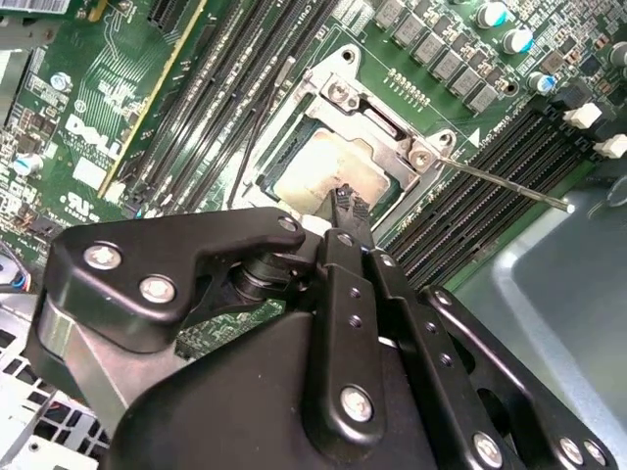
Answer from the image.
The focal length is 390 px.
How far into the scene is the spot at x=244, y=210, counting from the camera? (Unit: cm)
11.0 centimeters
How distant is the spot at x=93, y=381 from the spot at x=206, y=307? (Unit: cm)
3.5 centimeters
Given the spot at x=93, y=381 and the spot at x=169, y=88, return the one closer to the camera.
the spot at x=93, y=381
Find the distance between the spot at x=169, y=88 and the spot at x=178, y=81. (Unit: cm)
0.7 centimeters
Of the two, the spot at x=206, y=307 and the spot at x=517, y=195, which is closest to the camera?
the spot at x=206, y=307
